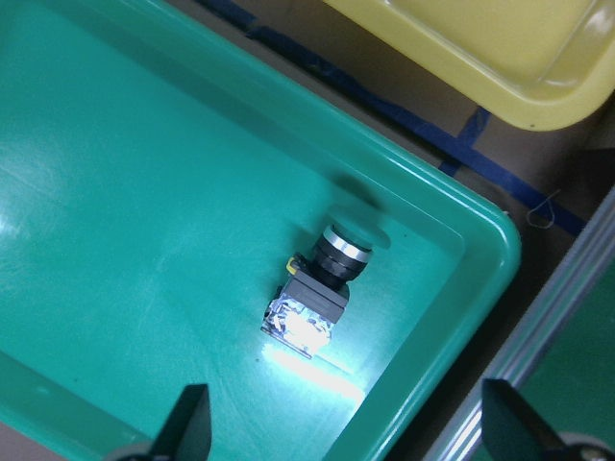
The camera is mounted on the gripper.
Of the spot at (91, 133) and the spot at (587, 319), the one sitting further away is the spot at (91, 133).
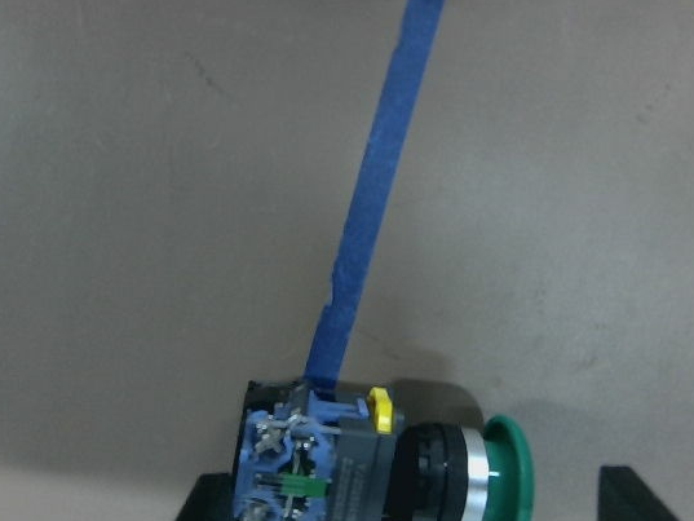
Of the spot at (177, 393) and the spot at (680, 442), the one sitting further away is the spot at (680, 442).
